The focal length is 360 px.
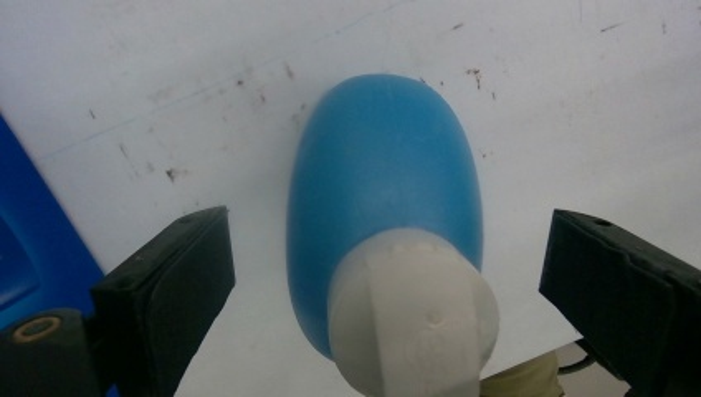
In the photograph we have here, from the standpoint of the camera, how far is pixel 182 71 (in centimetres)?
22.2

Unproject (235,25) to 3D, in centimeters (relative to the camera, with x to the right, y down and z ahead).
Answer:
(-6.9, -10.6, 21.8)

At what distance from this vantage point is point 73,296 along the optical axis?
0.217 meters

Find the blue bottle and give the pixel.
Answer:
(384, 166)

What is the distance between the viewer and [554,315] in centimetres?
29.8

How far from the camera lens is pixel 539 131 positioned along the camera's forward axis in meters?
0.255

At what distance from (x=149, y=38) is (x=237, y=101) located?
6.2cm

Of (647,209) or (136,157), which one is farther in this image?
(647,209)

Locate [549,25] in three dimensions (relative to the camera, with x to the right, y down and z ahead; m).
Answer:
(0.134, -0.115, 0.237)

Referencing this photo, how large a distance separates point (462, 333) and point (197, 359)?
0.272 metres

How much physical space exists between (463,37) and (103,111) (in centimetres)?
23.5

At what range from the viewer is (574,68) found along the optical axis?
0.246 metres

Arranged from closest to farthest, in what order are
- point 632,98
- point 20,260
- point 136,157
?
point 20,260 → point 136,157 → point 632,98

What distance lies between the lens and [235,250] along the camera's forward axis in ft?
0.835

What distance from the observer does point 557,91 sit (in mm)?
249

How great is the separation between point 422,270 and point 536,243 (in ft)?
0.826

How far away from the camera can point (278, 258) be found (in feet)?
0.852

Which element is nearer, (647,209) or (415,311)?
(415,311)
